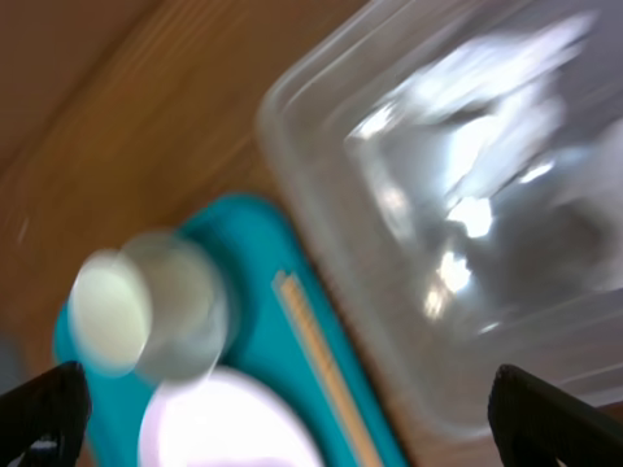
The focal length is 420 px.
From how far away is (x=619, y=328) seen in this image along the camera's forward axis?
24.4cm

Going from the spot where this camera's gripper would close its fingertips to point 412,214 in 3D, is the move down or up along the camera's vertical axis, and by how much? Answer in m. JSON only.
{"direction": "up", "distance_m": 0.047}

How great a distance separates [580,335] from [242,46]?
0.30m

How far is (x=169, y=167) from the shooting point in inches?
14.47

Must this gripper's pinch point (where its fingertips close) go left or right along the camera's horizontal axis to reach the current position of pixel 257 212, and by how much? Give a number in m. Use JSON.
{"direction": "left", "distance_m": 0.036}

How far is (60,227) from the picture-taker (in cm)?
43.4

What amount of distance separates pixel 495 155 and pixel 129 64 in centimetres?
32.1

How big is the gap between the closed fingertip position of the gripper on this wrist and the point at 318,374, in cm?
23.6

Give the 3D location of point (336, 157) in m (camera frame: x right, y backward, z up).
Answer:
(0.018, -0.301, 0.054)

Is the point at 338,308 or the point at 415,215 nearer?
the point at 415,215

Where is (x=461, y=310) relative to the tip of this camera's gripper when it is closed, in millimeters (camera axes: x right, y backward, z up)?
(102, -183, -15)

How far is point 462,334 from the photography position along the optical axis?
279 millimetres

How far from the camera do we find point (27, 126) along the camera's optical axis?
1.396 feet

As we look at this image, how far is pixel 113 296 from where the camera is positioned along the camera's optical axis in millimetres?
279

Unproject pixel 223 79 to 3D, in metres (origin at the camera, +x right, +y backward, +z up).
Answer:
(-0.071, -0.337, 0.125)

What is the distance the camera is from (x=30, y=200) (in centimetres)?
45.0

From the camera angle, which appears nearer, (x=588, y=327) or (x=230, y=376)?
(x=588, y=327)

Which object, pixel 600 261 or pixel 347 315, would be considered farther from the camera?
pixel 347 315

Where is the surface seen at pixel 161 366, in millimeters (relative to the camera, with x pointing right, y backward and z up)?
(-124, -339, -109)

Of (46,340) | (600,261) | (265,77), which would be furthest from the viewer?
(46,340)

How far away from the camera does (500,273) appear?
0.870 feet

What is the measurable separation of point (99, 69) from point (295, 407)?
0.36 meters

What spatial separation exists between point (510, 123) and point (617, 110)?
0.05 meters

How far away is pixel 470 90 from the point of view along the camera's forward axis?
26.3cm

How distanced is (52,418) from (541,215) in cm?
25.8

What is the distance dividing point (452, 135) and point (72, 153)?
14.41 inches

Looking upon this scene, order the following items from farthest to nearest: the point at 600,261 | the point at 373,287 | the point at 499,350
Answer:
the point at 373,287 → the point at 499,350 → the point at 600,261
